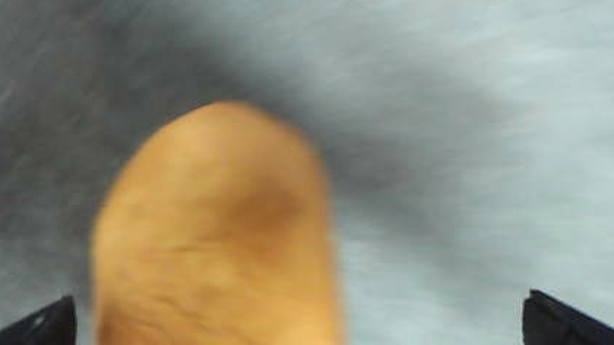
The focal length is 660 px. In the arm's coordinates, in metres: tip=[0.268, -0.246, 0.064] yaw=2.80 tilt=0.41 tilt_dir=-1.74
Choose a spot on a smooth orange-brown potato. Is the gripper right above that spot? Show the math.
Smooth orange-brown potato: pixel (221, 335)
Going straight down, the gripper lands at: (301, 316)
Gap right in the image ≈ -0.016 m
Gap up in the image ≈ -0.003 m
Image right, in the arm's axes = (cos(yaw), sin(yaw)) = (cos(2.80), sin(2.80)) = (-0.942, 0.335)
Image up, in the arm's axes = (-sin(yaw), cos(yaw)) = (-0.335, -0.942)
Move = gap right × image right + gap up × image up = -0.016 × (-0.942, 0.335) + (-0.003) × (-0.335, -0.942) = (0.016, -0.003) m
Target = tip + move = (0.268, -0.246) + (0.016, -0.003) = (0.284, -0.249) m
Length of the move = √(0.016² + (-0.003)²) = 0.016 m
Lined up (within 0.02 m)? 0.016 < 0.02, so yes
